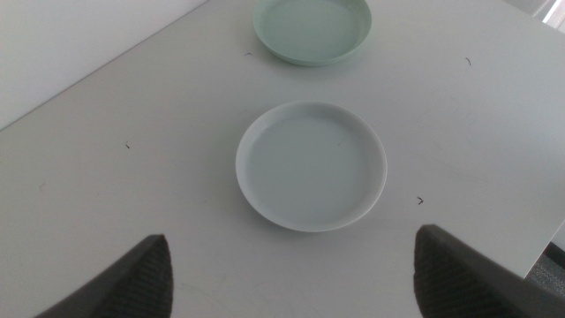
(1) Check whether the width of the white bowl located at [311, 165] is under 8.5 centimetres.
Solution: no
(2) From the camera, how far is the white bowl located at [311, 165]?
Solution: 53.1 centimetres
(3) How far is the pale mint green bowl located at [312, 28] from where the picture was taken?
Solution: 68.3 centimetres
